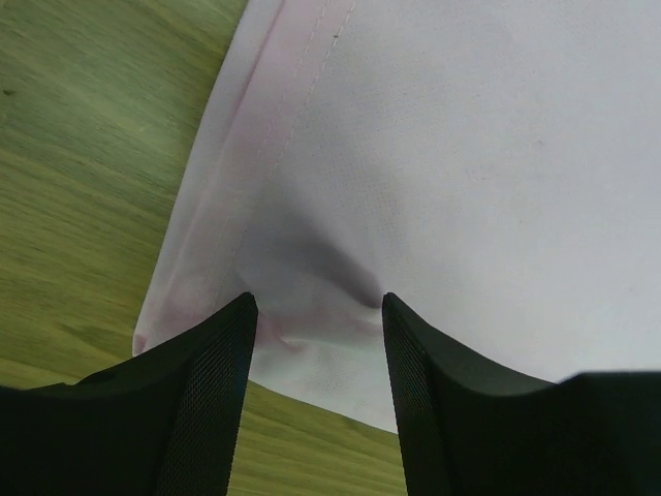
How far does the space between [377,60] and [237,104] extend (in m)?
0.043

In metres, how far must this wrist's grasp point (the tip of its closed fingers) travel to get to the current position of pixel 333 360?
0.035

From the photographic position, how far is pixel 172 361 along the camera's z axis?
0.085m

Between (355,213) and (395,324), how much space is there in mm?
39

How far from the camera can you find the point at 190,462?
0.086m

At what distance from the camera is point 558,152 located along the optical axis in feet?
0.447

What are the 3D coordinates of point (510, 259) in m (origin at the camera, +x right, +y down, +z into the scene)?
(0.070, 0.002, 0.158)

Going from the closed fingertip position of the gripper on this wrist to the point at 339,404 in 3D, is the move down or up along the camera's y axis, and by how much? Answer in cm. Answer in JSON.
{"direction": "down", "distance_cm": 5.3}

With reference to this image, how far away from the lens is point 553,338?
0.601 feet

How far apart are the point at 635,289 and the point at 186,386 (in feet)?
0.616

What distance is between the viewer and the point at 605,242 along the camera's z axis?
15.9 cm

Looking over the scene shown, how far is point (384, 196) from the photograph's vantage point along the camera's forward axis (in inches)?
5.34

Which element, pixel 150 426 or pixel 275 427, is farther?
pixel 275 427

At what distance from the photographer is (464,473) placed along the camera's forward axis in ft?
0.214

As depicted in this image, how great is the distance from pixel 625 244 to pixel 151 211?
0.592 ft

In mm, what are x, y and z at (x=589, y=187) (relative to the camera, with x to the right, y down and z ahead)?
(93, -24, 145)

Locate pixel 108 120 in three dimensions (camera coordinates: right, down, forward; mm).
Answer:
(-66, -39, 118)

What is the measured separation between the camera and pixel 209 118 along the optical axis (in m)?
0.120

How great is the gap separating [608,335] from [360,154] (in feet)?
0.496

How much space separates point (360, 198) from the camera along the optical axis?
0.442 feet

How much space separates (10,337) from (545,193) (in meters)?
0.202

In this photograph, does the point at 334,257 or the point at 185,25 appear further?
the point at 334,257

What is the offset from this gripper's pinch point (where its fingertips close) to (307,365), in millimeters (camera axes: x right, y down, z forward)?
(-5, 30, 19)

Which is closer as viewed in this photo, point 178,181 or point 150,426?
point 150,426

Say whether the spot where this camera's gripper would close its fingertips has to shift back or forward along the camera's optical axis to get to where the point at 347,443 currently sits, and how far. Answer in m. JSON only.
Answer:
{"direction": "forward", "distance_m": 0.053}

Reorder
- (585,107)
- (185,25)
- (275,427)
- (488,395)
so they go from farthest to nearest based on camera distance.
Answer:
(275,427)
(585,107)
(185,25)
(488,395)

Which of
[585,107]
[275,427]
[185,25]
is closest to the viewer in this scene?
[185,25]
